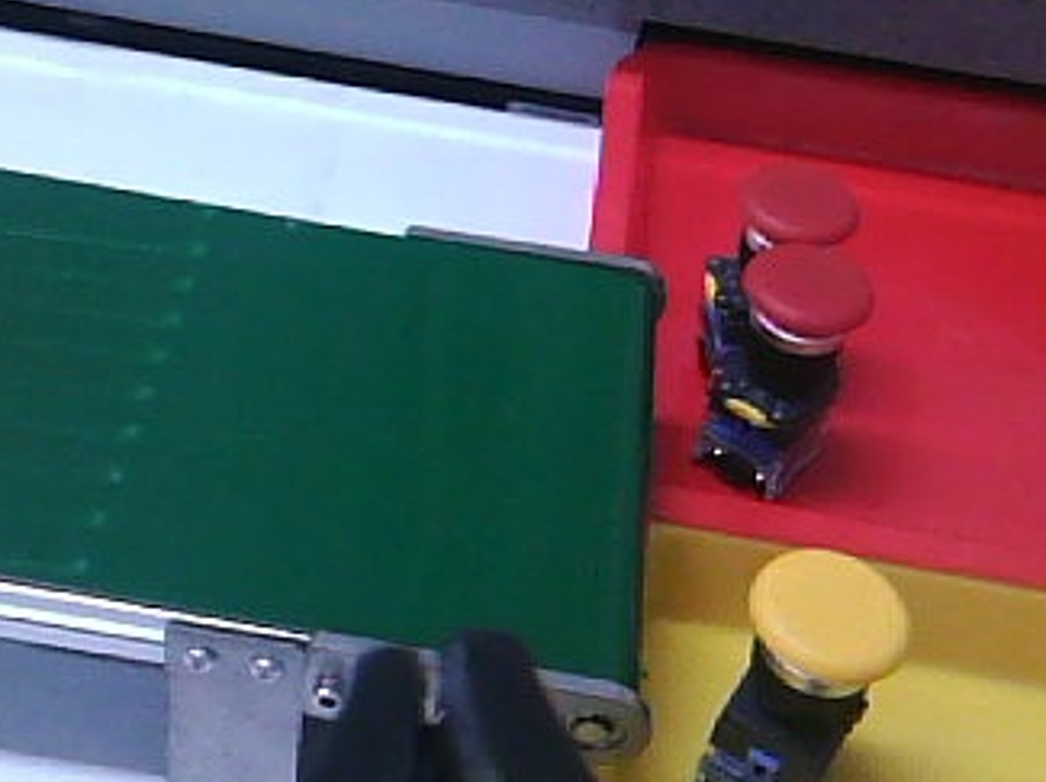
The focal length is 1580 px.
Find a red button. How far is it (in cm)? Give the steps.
Location: (806, 291)
Edges: (748, 296), (870, 296)
Apparent size = 870 - 748 = 122 px
Physical size ≈ 3.6 cm
Distance from the camera = focal length × physical size / apparent size = 1580 × 3.6 / 122 = 46.6 cm
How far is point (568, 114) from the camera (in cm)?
65.8
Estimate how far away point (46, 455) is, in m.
0.40
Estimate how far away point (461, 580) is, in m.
0.38
